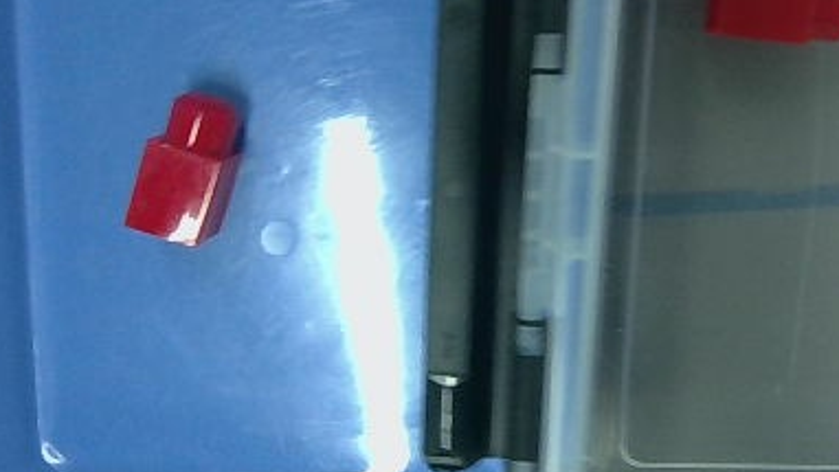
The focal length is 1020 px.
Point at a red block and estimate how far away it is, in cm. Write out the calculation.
Position in the image: (187, 170)
Edge pixels: (167, 240), (209, 95)
Span in the image = sqrt((209 - 167)**2 + (240 - 95)**2) = 151 px
True span ~ 6.1 cm
Depth = focal length * true span / span in the image = 1020 * 6.1 / 151 = 41.2 cm
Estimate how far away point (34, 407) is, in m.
0.450
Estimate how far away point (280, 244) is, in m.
0.443
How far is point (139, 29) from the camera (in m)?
0.420
